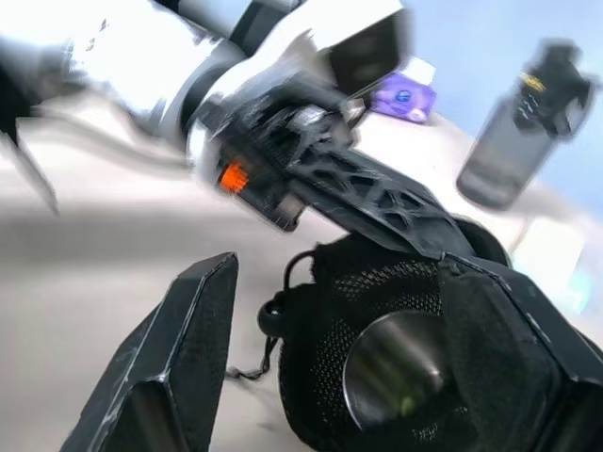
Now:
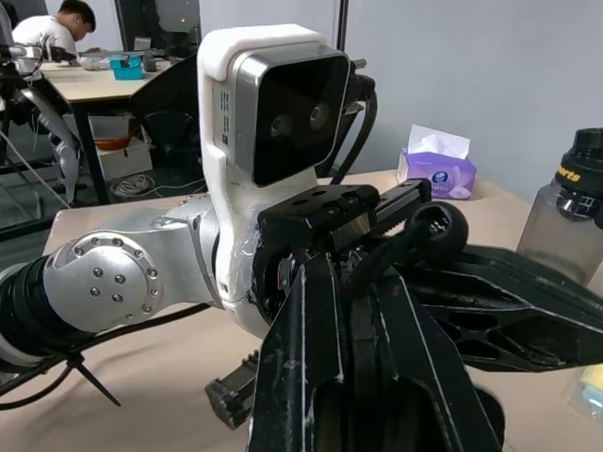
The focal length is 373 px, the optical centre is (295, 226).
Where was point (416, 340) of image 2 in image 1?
on the gripper
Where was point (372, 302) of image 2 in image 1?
on the gripper
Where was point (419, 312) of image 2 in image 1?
on the gripper
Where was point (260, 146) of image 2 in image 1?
moved
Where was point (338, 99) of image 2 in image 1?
moved
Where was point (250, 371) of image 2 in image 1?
hidden
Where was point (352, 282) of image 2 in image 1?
on the gripper
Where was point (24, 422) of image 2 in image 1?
out of view
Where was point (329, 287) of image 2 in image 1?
on the gripper
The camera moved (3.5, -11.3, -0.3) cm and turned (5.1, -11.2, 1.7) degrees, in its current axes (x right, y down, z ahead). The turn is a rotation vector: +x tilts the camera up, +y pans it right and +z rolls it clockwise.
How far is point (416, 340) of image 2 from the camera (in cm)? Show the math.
Same point in image 1: it moves with the camera, so can't triangulate
Estimated depth ~ 6.5 cm
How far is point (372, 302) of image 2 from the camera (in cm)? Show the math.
Same point in image 1: it moves with the camera, so can't triangulate
Estimated depth ~ 7.3 cm
